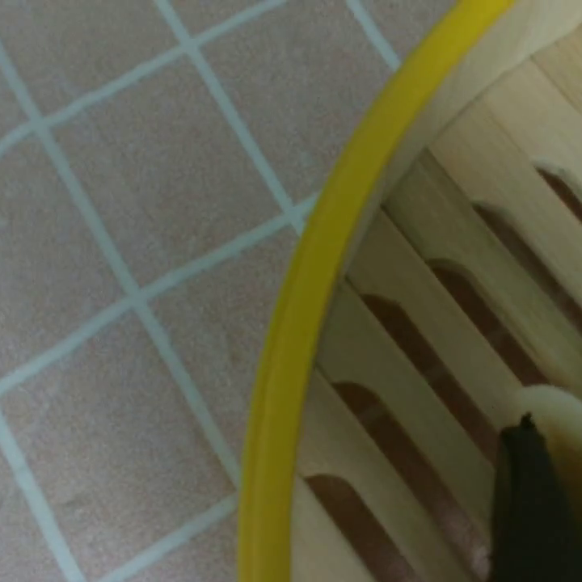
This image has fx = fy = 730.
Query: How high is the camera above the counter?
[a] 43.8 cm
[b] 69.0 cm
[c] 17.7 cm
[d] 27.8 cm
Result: c
